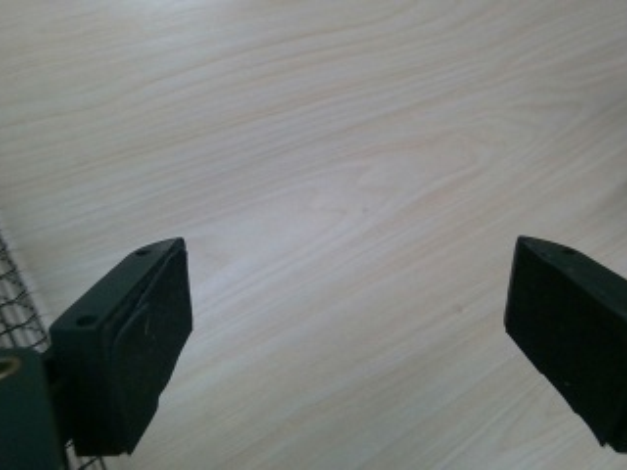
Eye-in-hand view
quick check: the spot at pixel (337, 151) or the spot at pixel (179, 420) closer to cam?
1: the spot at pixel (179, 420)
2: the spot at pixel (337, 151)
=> 1
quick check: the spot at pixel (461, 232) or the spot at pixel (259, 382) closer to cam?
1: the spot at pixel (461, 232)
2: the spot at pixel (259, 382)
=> 2
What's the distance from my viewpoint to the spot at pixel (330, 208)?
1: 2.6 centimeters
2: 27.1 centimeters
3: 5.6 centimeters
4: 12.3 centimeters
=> 2
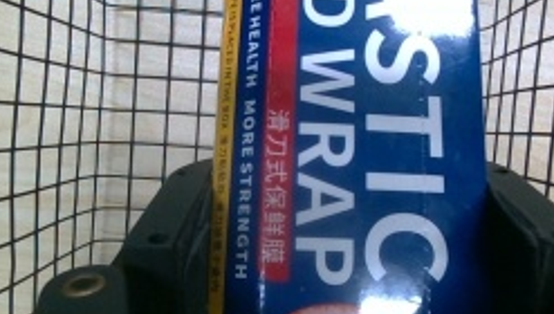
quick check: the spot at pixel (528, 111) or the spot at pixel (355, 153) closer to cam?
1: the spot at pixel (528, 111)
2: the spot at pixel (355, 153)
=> 2
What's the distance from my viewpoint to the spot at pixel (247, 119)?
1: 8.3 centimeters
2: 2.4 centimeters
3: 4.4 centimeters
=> 1
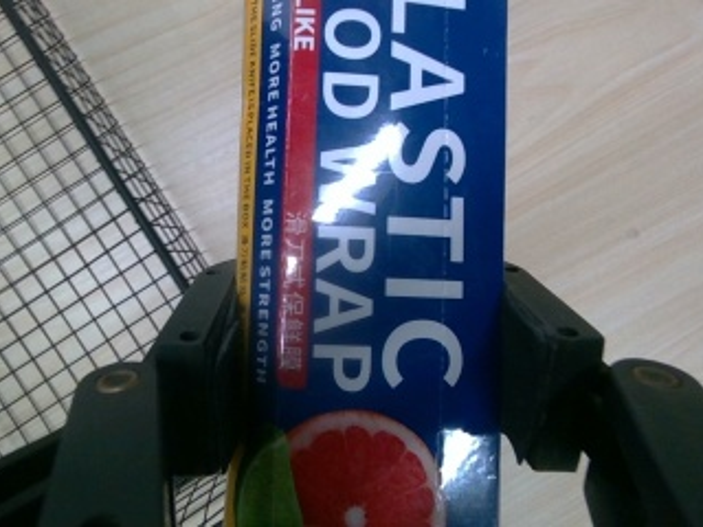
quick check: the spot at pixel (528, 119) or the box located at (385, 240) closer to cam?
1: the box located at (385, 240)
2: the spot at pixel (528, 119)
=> 1
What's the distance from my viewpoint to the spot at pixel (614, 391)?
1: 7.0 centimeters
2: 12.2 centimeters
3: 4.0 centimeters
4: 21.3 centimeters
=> 1
